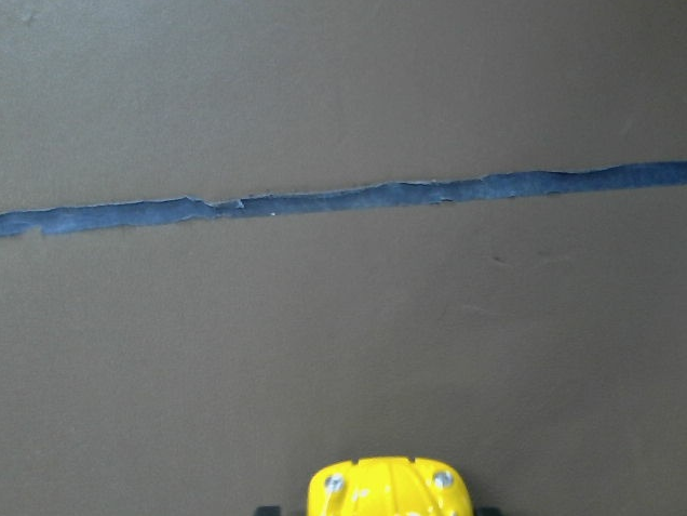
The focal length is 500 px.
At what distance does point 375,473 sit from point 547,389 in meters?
0.069

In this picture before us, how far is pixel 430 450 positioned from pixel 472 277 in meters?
0.060

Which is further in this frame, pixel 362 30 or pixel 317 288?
pixel 362 30

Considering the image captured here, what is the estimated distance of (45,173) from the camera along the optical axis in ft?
0.577

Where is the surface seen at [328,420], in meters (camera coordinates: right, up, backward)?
(-0.005, -0.053, -0.164)

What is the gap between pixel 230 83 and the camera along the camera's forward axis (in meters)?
0.189

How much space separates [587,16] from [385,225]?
0.125 meters

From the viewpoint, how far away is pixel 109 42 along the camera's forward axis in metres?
0.189

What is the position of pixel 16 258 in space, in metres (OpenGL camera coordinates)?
(-0.110, 0.000, -0.169)

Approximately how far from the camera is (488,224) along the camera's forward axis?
7.21 inches

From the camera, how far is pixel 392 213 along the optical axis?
0.182 m

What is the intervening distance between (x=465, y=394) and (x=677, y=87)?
0.151 m

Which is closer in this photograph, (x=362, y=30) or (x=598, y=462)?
(x=598, y=462)

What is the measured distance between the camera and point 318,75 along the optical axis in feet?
0.629

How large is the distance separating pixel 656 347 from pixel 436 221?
0.089m

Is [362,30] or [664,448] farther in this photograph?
[362,30]

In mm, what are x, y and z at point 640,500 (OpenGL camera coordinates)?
(98, -80, -165)

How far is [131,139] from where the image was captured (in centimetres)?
18.1

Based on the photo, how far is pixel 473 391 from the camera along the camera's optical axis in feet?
0.556

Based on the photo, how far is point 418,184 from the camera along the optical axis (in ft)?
0.606

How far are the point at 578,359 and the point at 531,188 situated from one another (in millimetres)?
63
